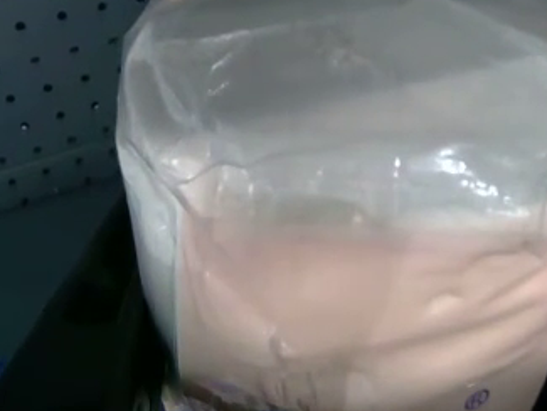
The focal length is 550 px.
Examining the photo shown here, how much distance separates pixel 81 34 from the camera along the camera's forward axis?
36.1cm

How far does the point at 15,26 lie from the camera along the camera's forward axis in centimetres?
34.1

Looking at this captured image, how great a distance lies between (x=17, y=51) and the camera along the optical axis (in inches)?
13.91

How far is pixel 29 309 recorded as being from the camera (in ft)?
1.323
